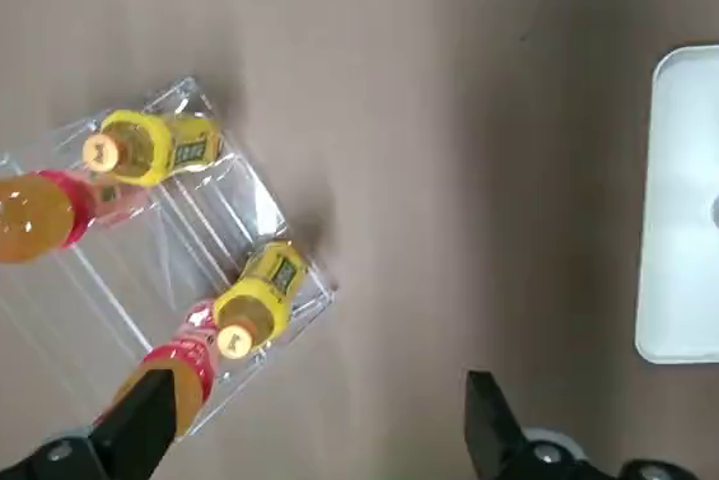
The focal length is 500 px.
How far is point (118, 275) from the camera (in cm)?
62.4
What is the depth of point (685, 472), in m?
0.09
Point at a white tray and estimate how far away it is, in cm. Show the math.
Position in the image: (696, 275)
Edges: (695, 47), (695, 362)
Size in the image = 362 - 47 = 315 px
Real size ≈ 38.0 cm
Distance from the camera = focal length * real size / size in the image = 500 * 38.0 / 315 = 60.3 cm
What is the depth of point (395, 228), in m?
0.60
